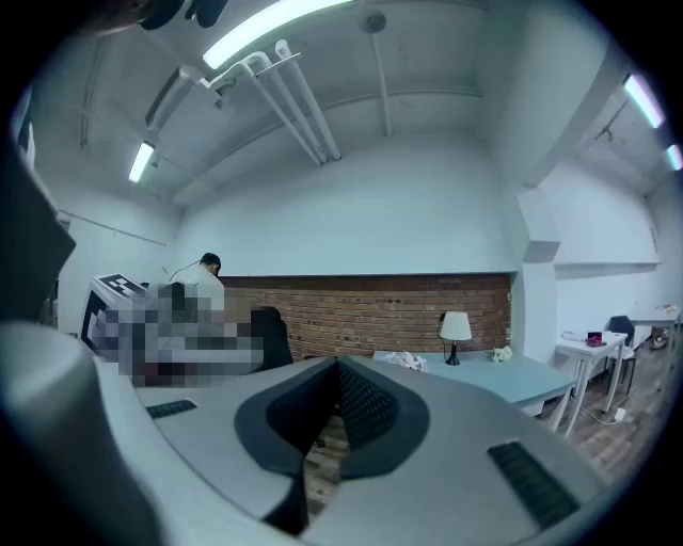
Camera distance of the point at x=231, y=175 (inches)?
88.1 in

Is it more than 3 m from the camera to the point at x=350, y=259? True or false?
false

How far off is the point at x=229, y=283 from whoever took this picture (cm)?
198.4 cm

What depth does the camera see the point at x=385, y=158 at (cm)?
140.7 cm

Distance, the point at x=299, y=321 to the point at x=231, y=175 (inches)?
107.6 in

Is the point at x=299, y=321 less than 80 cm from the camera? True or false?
false

